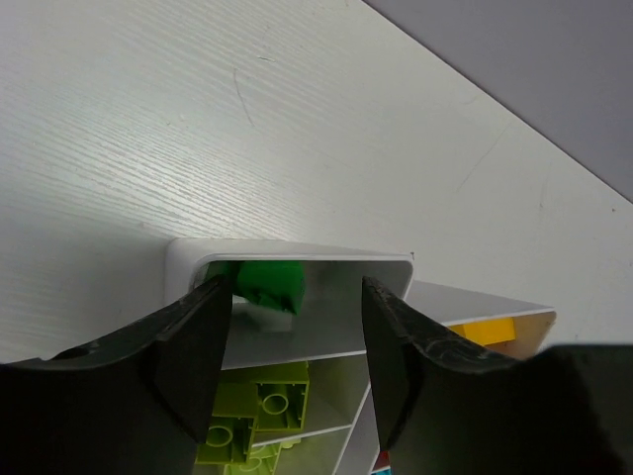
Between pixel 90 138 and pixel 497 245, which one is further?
pixel 497 245

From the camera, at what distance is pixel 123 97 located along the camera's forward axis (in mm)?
236

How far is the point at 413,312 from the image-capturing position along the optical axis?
105 millimetres

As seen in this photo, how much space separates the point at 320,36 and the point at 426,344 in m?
0.269

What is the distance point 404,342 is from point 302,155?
22.4 cm

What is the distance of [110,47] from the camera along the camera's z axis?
23.1 centimetres

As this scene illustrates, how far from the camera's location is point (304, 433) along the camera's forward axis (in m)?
0.202

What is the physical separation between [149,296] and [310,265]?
0.106 metres

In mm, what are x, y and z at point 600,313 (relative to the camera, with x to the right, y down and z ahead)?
(352, 87, 463)

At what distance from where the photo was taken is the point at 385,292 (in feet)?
0.403

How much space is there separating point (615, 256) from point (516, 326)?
34.0 centimetres

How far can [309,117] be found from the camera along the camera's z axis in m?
0.287

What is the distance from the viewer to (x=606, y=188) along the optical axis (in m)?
0.449

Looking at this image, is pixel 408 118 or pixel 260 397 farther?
pixel 408 118

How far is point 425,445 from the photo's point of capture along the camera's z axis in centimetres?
6.9

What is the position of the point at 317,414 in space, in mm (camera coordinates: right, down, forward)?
(5, 97, 217)

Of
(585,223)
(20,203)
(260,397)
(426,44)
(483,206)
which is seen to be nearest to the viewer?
(260,397)
